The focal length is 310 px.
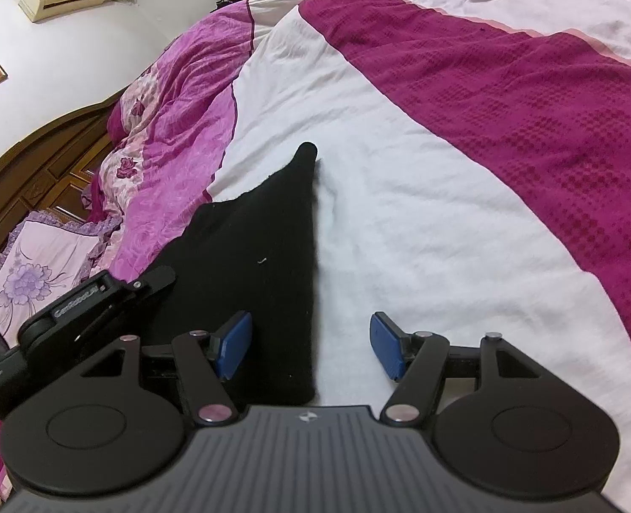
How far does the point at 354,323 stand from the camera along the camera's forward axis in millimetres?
169

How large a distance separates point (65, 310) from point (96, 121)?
1.75 meters

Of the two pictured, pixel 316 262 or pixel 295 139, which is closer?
pixel 316 262

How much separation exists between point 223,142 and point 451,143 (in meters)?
0.58

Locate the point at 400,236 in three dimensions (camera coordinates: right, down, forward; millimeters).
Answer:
(54, -12, 195)

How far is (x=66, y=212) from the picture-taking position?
987 mm

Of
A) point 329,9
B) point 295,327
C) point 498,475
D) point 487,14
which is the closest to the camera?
point 498,475

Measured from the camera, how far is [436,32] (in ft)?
1.13

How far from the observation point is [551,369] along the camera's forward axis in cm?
9.1

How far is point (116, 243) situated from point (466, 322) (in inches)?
36.61

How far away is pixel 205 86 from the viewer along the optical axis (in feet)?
2.83

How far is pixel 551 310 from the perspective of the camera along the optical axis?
0.10m

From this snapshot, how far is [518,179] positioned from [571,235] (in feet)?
0.18

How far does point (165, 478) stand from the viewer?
3.7cm

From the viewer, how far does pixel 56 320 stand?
0.14m

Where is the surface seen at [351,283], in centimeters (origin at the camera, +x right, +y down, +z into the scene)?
(2.2, 1.7, 19.2)

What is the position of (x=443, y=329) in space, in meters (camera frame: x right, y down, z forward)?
(0.058, 0.034, 0.134)

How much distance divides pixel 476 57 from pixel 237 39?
2.672ft

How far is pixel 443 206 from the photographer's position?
188 mm

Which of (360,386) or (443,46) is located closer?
(360,386)

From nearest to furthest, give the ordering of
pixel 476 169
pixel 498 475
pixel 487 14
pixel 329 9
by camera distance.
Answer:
pixel 498 475, pixel 476 169, pixel 487 14, pixel 329 9

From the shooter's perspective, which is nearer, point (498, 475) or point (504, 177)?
point (498, 475)

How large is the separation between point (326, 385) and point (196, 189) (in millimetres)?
522
